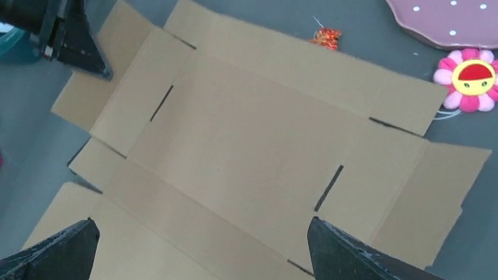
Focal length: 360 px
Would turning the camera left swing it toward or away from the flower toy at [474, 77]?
away from
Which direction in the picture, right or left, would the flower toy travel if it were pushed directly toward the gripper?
left
